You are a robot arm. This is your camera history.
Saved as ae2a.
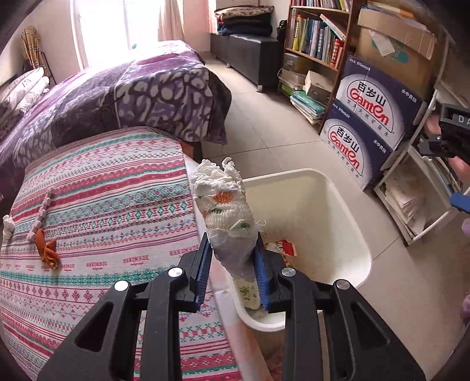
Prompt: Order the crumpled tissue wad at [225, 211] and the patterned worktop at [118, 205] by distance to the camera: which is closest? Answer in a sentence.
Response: It's the crumpled tissue wad.

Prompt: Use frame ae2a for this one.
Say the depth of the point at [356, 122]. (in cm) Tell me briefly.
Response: Roughly 55.0 cm from the viewpoint.

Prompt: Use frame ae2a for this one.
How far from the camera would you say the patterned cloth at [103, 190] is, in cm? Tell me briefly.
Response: Maybe 26.1 cm.

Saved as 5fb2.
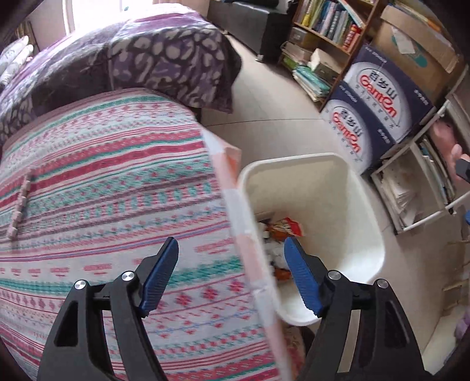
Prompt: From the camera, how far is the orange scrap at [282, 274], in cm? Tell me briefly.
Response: Around 37.8 cm.

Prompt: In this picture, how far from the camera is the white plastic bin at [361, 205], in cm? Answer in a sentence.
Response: It's about 25.5 cm away.

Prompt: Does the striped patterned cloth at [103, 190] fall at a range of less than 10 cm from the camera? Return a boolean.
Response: False

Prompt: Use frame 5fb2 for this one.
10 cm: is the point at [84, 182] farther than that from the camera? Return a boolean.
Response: True

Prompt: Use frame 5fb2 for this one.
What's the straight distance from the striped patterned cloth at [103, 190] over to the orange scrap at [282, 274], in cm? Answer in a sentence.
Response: It's about 39.1 cm.

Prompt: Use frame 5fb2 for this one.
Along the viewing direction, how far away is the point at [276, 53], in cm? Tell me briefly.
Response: 85.7 cm from the camera.

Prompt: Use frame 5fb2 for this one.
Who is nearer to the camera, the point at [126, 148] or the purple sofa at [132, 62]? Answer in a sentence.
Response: It's the point at [126, 148].

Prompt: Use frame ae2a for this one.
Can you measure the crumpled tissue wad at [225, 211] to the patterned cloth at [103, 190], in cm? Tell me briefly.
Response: Straight line: 27.4 cm.

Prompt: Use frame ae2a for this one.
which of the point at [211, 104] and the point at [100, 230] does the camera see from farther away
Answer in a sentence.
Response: It's the point at [211, 104].

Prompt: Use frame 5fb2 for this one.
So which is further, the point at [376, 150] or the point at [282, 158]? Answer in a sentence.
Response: My answer is the point at [376, 150].

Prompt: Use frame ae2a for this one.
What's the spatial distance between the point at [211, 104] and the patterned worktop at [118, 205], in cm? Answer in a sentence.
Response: I'd say 37.1 cm.

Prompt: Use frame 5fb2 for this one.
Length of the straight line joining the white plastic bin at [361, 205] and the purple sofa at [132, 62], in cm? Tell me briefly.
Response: Best guess: 54.7 cm.

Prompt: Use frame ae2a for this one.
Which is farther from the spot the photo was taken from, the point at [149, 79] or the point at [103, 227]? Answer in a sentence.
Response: The point at [149, 79] sits farther back.

